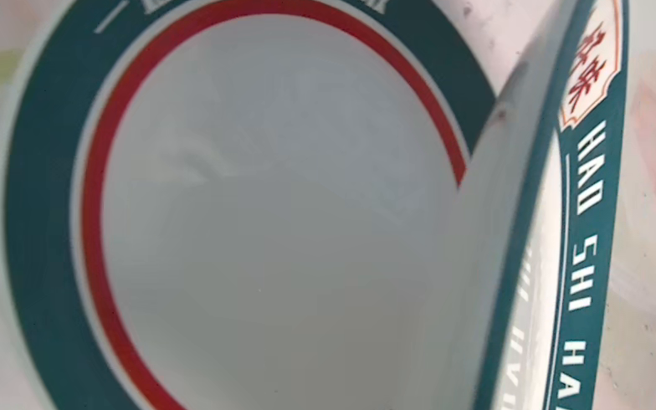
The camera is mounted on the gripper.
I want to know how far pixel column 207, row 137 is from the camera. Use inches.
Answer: 7.6 inches
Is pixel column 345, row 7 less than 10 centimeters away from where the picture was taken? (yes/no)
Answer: No
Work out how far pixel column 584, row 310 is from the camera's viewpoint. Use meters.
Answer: 0.198 meters
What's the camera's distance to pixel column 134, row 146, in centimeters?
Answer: 17.9 centimeters
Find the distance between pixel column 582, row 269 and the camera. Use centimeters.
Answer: 19.3 centimeters
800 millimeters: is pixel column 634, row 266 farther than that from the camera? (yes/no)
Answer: No
